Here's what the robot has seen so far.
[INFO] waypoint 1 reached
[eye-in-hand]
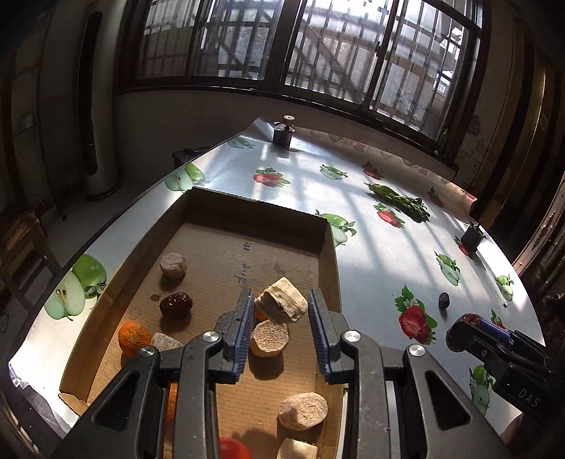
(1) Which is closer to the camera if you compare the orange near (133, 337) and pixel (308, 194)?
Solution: the orange near (133, 337)
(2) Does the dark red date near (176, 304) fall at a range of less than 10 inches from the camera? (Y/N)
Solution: Y
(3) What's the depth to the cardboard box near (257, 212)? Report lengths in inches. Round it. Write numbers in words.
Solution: twelve inches
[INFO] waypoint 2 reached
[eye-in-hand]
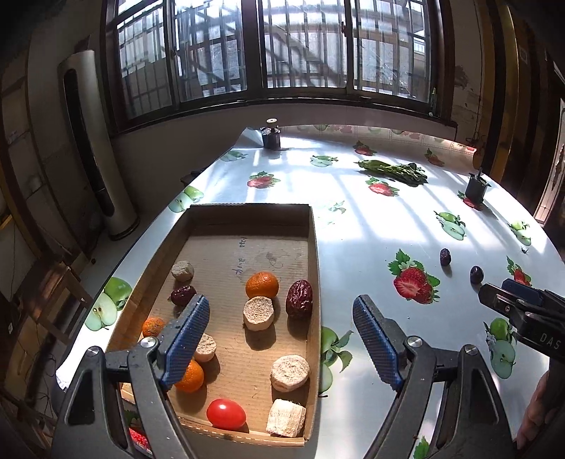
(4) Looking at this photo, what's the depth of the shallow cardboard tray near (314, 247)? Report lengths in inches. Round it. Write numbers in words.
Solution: ten inches
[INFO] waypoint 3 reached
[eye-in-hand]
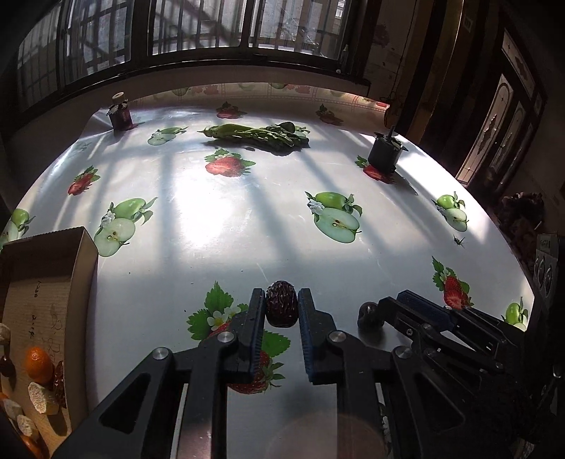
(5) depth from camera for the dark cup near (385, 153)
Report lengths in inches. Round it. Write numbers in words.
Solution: fourteen inches
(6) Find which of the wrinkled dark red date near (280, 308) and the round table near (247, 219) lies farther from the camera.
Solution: the round table
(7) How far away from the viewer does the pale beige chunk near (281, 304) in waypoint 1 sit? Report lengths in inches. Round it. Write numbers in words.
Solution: four inches
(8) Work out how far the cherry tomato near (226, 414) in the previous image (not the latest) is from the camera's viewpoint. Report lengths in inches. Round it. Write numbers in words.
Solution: five inches
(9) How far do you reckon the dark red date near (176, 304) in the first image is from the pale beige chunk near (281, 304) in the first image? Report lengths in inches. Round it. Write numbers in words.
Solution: four inches
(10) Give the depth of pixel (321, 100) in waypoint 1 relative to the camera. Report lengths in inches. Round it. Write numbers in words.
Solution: forty-six inches
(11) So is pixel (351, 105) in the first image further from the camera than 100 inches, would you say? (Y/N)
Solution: N
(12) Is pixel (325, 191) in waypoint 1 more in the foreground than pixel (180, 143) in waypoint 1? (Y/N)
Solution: Y
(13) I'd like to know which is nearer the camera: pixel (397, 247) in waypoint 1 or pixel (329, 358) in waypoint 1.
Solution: pixel (329, 358) in waypoint 1
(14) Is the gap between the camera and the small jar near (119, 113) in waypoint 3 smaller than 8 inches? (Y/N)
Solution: N
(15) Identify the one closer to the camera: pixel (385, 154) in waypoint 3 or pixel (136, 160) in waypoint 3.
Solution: pixel (136, 160) in waypoint 3
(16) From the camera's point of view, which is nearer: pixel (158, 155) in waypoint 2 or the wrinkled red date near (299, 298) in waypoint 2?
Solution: the wrinkled red date near (299, 298) in waypoint 2
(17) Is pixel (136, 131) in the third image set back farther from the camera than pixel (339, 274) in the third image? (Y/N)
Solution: Y
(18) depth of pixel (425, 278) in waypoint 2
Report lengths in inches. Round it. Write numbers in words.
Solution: ten inches
